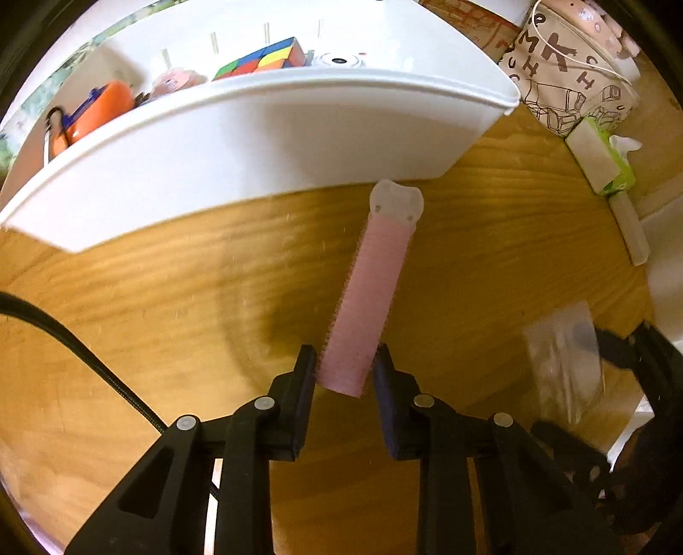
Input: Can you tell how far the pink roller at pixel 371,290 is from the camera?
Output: about 4.2 inches
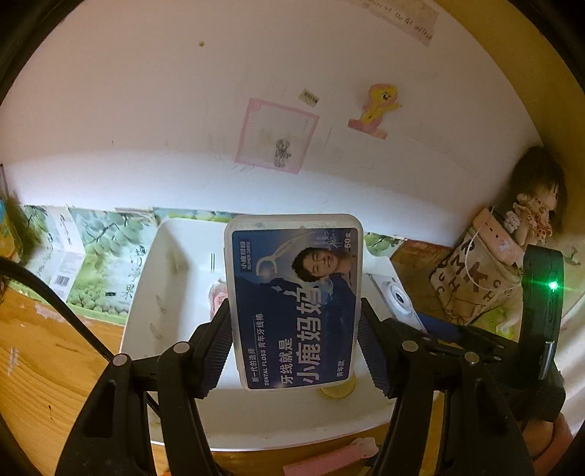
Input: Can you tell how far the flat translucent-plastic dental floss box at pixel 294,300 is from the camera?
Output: about 3.6 inches
